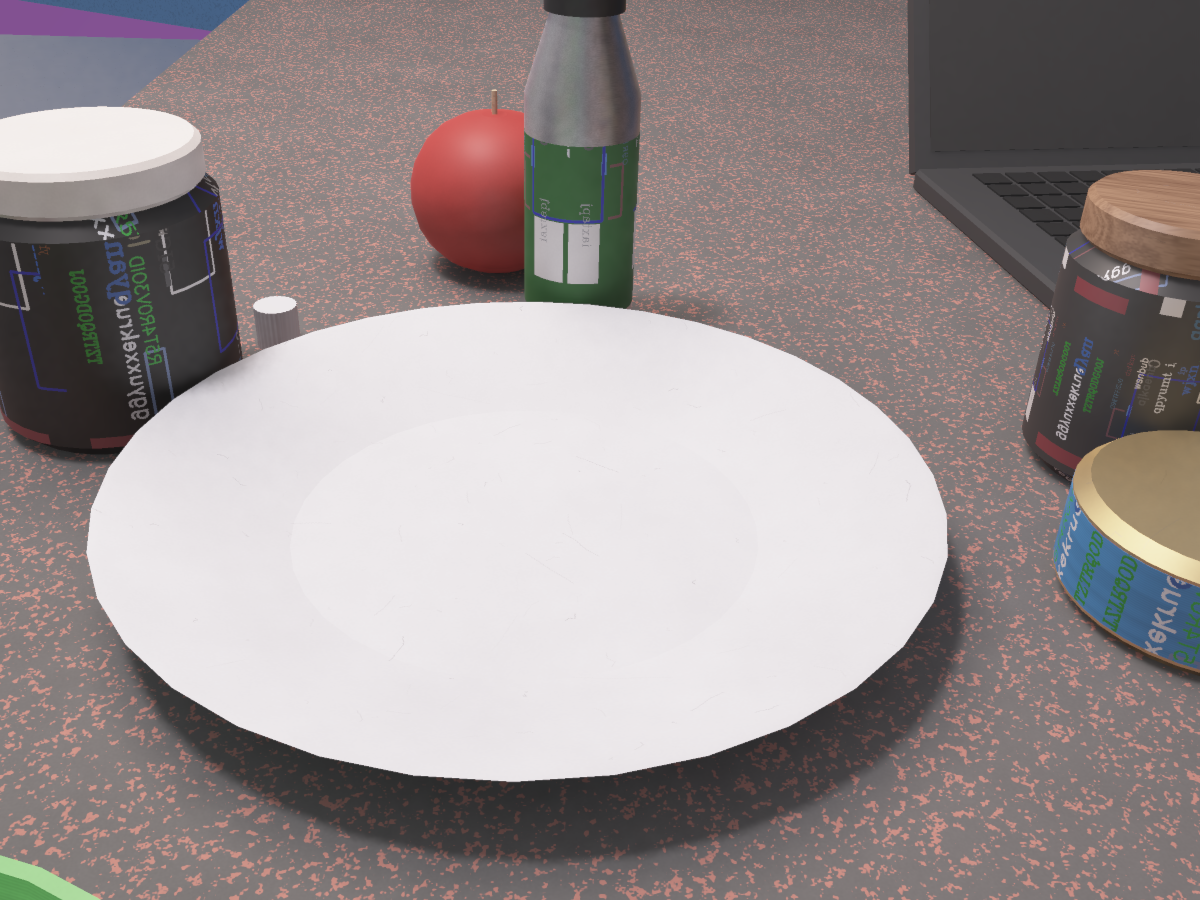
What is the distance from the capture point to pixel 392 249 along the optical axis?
574 mm

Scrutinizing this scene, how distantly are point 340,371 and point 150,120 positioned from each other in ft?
0.34

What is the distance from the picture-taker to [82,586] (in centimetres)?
34.7

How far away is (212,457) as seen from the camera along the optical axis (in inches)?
15.01

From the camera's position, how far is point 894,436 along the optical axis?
1.277 ft

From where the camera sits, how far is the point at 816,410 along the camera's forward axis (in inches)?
16.22

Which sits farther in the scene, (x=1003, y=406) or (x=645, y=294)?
(x=645, y=294)

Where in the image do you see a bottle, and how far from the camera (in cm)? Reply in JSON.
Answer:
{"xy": [581, 158], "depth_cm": 44.3}

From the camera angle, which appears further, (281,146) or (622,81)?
(281,146)

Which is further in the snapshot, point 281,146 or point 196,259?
point 281,146

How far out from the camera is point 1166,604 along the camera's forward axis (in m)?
0.32

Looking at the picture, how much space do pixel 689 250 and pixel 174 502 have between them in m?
0.30

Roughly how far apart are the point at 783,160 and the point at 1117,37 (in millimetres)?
194

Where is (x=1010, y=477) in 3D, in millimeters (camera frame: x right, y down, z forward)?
(141, 9, 413)

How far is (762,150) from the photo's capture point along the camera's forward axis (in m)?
0.72

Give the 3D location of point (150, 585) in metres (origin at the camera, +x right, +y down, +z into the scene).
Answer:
(-0.119, 0.036, 0.318)

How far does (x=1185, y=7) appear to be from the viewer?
2.221 ft

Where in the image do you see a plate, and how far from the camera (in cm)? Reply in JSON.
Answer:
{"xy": [517, 541], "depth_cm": 36.6}

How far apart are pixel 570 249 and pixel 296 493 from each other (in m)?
0.15
